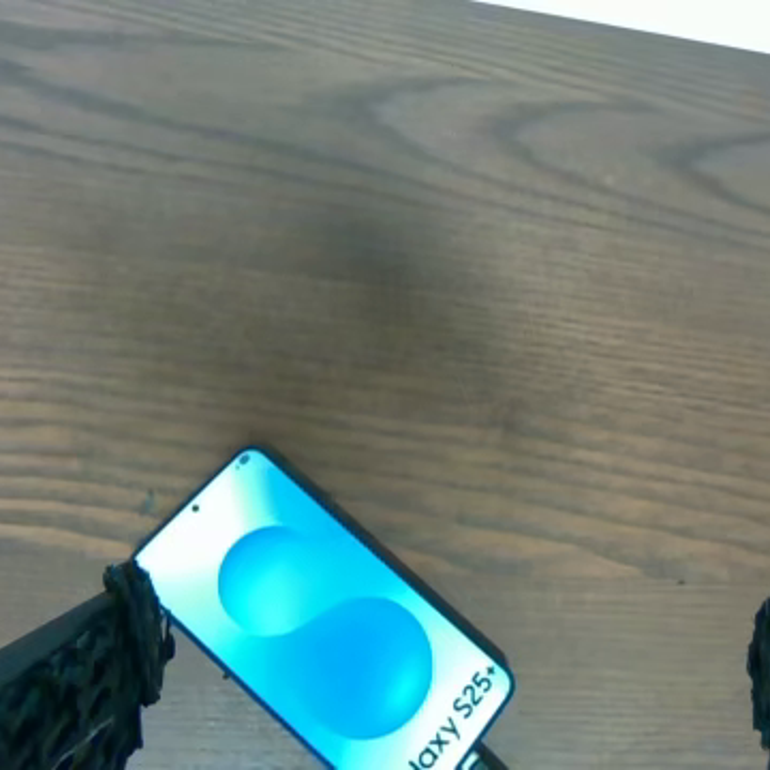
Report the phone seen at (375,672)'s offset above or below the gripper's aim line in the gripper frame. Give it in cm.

15.9 cm down

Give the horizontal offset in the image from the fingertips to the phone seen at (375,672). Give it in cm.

3.4 cm to the left

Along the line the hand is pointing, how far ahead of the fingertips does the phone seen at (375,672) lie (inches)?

5.2 in

